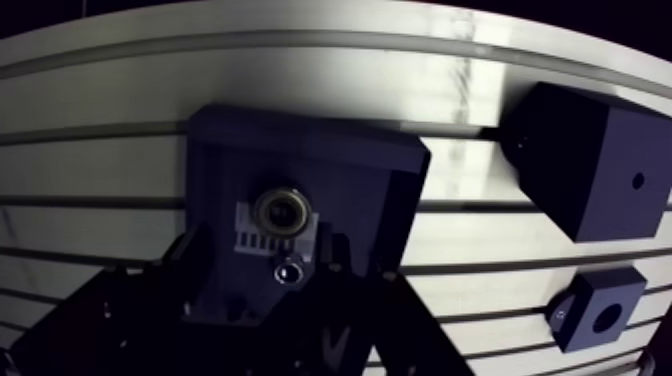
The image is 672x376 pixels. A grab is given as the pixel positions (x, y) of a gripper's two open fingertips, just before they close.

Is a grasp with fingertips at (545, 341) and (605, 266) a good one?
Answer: Yes

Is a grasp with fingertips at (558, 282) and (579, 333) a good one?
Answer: No

